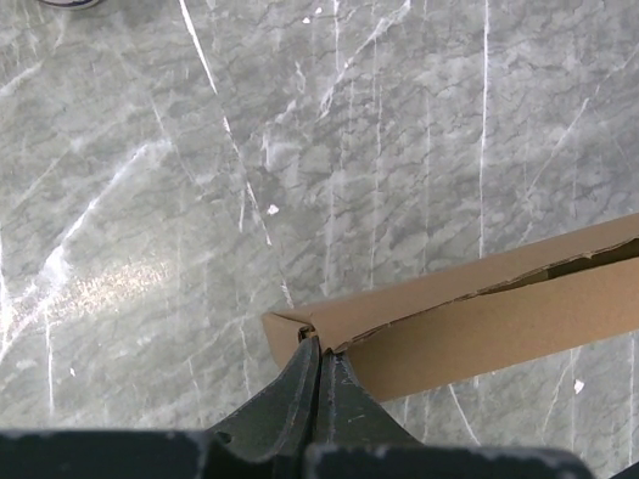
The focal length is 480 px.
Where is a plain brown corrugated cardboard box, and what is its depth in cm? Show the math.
Pixel: (611, 279)
Endpoints: (498, 254), (526, 359)
Size in the image = sqrt((526 - 498)^2 + (359 - 254)^2) = 109 px
Real size ≈ 4.2 cm
Depth = focal length * real size / size in the image = 480 * 4.2 / 109 = 18.5 cm
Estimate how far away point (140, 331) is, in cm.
26.6
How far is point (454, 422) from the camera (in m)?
0.312
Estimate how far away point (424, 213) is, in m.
0.310
